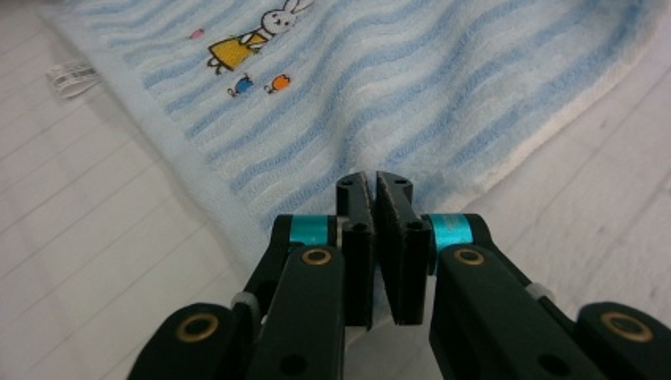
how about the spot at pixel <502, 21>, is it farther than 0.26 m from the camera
No.
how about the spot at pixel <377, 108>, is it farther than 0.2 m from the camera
No.
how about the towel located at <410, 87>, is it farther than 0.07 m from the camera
Yes.
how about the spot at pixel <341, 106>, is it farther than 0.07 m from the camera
Yes.
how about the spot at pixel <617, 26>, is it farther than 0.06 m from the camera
Yes.
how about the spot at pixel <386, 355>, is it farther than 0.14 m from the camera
No.
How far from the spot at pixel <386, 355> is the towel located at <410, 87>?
Approximately 0.097 m.
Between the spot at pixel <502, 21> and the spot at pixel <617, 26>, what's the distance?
Approximately 0.042 m.
